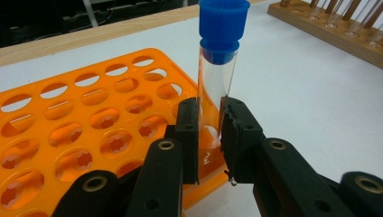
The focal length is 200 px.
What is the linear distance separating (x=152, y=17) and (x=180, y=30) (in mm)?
115

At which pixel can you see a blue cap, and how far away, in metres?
[222, 23], 0.054 metres

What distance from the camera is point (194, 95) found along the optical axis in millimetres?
134

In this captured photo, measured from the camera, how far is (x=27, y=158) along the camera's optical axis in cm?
10.4

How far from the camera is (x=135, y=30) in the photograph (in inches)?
13.51

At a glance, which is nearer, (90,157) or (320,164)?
(90,157)

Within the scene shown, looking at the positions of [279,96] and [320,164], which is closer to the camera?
[320,164]

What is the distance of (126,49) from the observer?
0.861 feet

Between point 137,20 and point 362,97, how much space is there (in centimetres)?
36.3

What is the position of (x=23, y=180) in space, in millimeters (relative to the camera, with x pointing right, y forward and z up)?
(-83, 96, -35)

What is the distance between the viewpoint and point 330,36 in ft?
0.90

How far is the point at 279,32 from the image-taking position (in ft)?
0.99

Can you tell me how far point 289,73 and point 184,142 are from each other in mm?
202

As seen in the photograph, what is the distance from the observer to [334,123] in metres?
0.18

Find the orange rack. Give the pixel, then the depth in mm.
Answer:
(68,112), 125 mm

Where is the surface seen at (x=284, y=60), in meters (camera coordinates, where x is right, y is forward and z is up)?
(0.117, 0.248, 0.061)

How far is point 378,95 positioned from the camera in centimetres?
20.6

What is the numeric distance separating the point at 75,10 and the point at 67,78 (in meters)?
2.03

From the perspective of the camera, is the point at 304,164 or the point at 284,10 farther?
the point at 284,10
